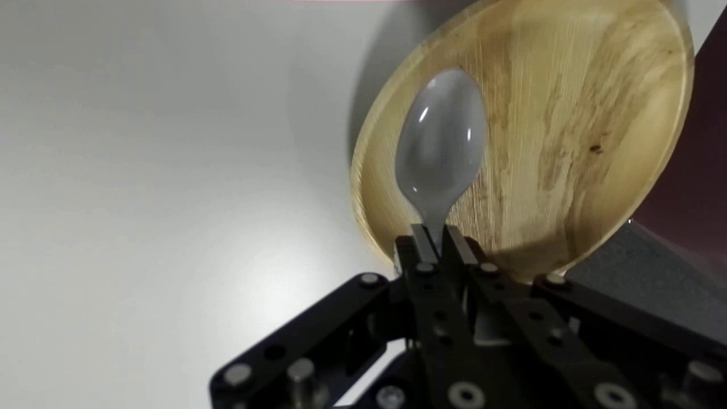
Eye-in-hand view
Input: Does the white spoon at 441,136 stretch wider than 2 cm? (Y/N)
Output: Y
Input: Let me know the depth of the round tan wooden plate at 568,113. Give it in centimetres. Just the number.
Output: 29.0
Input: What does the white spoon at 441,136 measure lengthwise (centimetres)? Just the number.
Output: 5.9
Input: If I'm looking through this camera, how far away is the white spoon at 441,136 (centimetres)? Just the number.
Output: 16.5
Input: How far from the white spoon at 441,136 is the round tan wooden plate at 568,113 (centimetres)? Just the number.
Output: 17.9
